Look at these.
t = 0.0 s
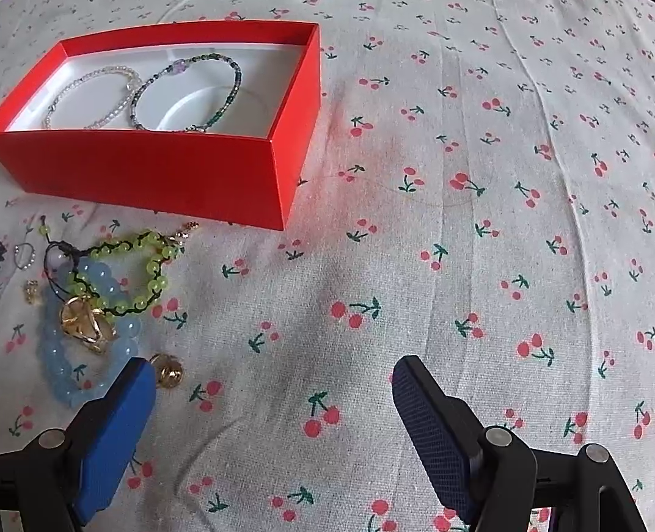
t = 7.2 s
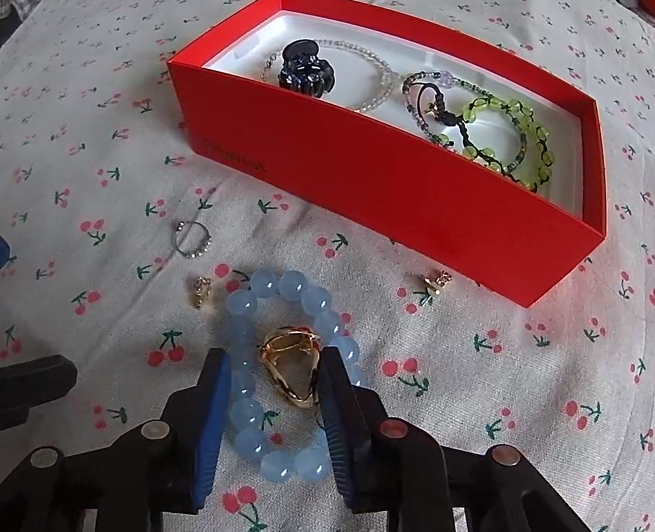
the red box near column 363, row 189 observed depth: 13.9 cm
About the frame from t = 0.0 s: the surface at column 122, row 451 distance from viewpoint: 7.6 cm
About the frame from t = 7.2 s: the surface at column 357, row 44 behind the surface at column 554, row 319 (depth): 2.9 cm
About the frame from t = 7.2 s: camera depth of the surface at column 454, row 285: 14.5 cm
